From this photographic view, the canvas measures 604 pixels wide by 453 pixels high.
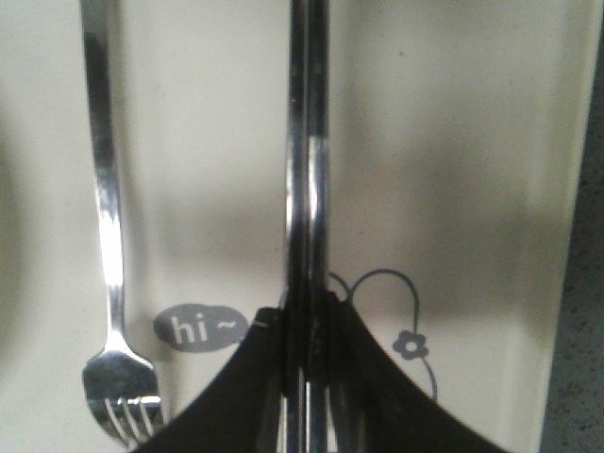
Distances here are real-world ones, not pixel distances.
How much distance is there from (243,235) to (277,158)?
2.8 centimetres

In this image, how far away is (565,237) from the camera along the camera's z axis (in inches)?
5.95

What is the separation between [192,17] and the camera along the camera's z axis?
0.136 meters

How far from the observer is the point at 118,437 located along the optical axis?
0.159m

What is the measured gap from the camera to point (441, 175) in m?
0.146

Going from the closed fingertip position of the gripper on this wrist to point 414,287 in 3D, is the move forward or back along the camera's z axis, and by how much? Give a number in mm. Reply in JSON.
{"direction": "forward", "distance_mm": 38}

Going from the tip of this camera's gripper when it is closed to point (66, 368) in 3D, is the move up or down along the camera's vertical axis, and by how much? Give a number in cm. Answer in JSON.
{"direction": "down", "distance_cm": 2.1}

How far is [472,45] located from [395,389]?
0.344ft

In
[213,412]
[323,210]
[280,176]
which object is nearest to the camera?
[213,412]

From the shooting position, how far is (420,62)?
0.139 meters

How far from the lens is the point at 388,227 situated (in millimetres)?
150

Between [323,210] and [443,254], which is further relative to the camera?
[443,254]

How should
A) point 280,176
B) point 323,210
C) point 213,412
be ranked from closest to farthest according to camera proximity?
1. point 213,412
2. point 323,210
3. point 280,176

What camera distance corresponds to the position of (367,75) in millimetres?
139

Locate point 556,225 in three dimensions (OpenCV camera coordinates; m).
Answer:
(0.082, 0.003, 0.150)

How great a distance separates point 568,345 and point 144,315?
145 mm

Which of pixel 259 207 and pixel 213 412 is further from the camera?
pixel 259 207

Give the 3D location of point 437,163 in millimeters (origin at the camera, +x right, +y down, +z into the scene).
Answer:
(43, -16, 145)

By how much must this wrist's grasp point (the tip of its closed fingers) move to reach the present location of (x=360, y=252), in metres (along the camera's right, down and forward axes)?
(0.017, -0.020, 0.036)

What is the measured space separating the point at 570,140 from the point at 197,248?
0.398ft

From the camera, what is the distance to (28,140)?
14.4 cm

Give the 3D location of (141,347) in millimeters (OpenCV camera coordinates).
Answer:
(-54, 45, 161)

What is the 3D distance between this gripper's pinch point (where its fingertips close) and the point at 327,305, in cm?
1.1

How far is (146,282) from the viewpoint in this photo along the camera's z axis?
155 millimetres

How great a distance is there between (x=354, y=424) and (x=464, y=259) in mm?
89

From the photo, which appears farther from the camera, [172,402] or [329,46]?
[172,402]

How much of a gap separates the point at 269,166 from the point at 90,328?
8.3 cm
